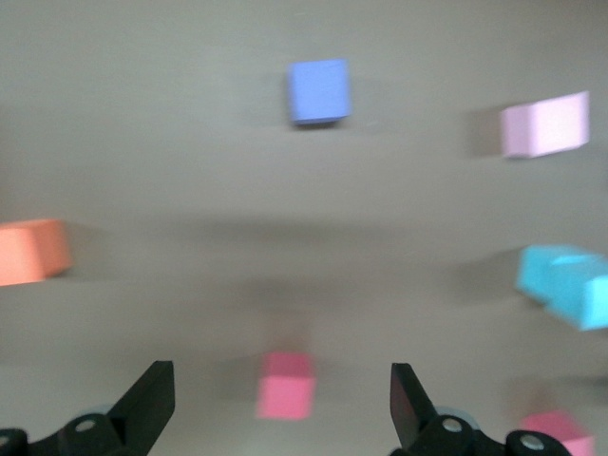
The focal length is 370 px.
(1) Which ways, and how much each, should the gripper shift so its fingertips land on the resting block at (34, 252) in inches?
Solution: Left by 11.7in / up by 0.7in / forward by 9.7in
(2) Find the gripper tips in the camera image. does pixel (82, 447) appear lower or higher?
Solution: Lower
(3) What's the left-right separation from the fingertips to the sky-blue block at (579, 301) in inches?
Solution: Right by 12.9in
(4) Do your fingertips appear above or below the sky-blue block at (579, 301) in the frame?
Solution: Below
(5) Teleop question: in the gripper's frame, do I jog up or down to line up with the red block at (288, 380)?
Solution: Down
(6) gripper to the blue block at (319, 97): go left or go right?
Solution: Right
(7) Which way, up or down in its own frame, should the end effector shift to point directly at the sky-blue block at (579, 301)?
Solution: Down
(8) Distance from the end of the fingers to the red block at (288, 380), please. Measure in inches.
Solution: 12.7in
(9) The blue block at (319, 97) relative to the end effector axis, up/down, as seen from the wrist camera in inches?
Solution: Up by 7.3in
